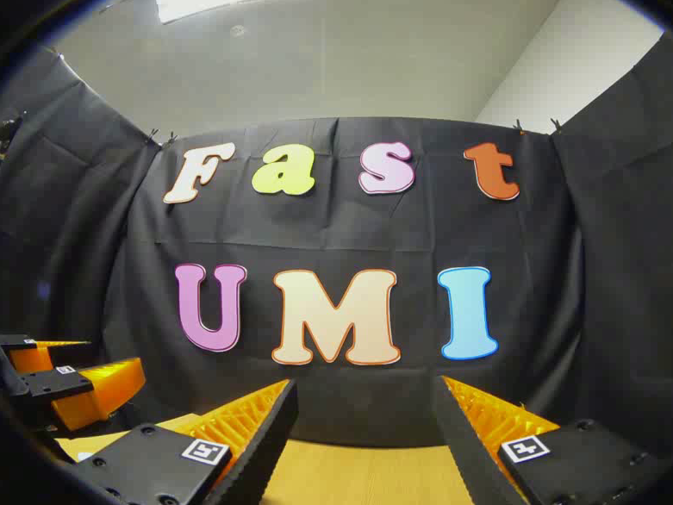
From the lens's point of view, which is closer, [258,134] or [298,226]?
[298,226]

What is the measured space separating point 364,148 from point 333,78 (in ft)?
5.212

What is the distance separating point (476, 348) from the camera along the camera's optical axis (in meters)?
0.665

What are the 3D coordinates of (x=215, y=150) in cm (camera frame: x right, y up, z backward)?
(-54.5, 50.9, -106.2)

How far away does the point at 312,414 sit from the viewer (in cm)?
67.7

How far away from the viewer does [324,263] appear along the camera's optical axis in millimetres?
819

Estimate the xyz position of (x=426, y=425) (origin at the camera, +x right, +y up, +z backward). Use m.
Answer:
(0.246, -0.569, -0.617)

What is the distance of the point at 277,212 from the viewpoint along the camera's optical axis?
905 millimetres

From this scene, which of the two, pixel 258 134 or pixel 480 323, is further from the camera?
pixel 258 134

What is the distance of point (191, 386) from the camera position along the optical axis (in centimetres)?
73.3

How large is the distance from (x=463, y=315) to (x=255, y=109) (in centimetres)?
269.9

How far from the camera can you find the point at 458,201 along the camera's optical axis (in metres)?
0.850

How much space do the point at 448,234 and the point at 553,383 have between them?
693 mm

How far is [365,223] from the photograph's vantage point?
870 mm

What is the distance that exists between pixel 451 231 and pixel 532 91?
63.21 inches

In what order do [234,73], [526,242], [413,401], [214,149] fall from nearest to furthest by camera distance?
[413,401] → [526,242] → [214,149] → [234,73]

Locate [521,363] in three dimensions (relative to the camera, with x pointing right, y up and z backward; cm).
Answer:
(55.2, -38.3, -63.2)

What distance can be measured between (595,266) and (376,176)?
2.851 ft

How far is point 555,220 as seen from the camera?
2.433ft

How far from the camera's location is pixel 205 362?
29.29 inches

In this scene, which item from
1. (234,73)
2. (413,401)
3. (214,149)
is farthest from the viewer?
(234,73)

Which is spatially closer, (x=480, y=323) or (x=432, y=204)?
(x=480, y=323)

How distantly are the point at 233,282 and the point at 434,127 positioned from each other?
1.023 metres
